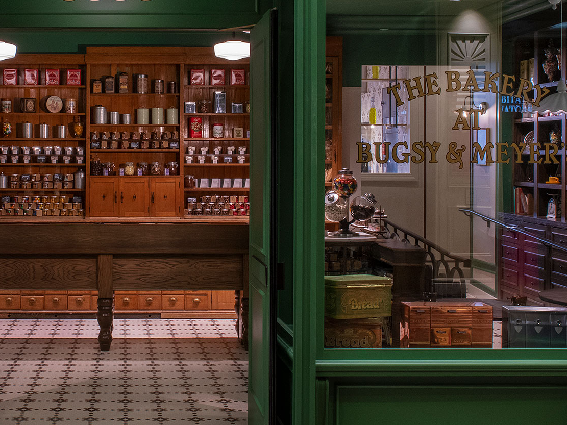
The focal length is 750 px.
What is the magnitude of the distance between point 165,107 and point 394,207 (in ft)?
15.1

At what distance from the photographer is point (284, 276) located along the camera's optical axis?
151 inches

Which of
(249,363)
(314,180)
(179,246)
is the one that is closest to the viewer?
(314,180)

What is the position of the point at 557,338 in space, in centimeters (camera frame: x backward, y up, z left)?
(-389, -59, -128)

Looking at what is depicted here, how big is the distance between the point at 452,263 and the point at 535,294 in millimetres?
413

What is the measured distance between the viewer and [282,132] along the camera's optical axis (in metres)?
4.12

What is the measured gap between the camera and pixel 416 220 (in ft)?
12.7

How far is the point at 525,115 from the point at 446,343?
1174mm

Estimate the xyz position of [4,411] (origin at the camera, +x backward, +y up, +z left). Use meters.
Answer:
(-4.55, -1.23, 1.72)

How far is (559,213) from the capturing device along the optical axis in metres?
3.94

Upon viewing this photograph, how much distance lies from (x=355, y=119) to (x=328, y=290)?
0.86 metres

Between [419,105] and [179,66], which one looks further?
[179,66]

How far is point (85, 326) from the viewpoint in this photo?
23.1 feet

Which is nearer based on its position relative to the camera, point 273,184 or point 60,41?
point 273,184

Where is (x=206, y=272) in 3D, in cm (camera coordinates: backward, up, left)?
(-620, -49, 65)

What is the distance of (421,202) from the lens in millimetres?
3888

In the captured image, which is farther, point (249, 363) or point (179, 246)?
point (179, 246)

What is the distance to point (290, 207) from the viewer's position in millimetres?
3899

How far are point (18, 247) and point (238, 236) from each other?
5.92ft

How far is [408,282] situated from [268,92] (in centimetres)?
119

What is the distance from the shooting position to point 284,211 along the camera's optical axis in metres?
3.89

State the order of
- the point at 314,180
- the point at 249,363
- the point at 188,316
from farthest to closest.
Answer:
the point at 188,316
the point at 249,363
the point at 314,180

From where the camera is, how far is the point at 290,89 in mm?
3950
